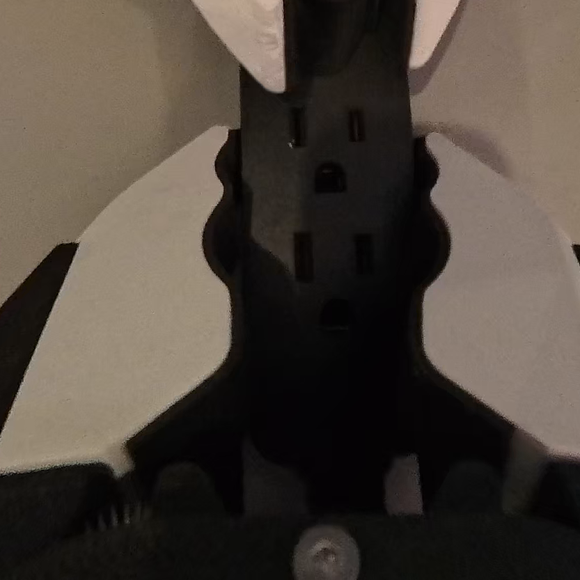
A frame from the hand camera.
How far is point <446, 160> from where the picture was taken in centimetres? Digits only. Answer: 11.1
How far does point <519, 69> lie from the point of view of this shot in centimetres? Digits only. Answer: 14.0
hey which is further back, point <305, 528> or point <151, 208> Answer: point <151, 208>
